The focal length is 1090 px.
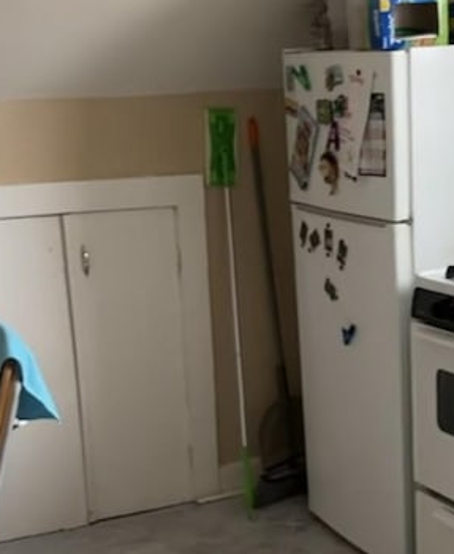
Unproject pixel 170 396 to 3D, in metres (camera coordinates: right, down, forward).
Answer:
(-0.19, 0.40, 3.72)

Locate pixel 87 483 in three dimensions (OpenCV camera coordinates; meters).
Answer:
(-0.46, 0.68, 3.66)

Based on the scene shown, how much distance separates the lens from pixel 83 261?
11.6 feet

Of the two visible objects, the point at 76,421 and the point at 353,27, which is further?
the point at 76,421

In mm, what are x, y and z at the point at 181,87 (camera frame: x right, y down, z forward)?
(-145, -610, 3569)

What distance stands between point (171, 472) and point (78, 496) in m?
0.33

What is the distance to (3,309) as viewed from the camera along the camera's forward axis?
11.4 ft

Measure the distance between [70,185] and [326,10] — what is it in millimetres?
964

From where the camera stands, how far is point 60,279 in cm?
352

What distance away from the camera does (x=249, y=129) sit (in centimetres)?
366

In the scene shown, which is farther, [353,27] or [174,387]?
[174,387]

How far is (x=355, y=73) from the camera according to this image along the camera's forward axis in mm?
2916

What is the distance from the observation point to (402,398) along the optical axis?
9.76 ft

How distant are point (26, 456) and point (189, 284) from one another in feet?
2.50

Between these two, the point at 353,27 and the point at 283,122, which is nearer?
the point at 353,27

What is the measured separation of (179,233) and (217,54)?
1.95 ft

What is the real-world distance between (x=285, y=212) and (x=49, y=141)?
0.82 m

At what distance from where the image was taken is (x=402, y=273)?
291 centimetres

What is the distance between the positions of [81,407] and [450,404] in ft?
4.34

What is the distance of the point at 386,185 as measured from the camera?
9.44ft

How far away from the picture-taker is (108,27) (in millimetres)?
3238
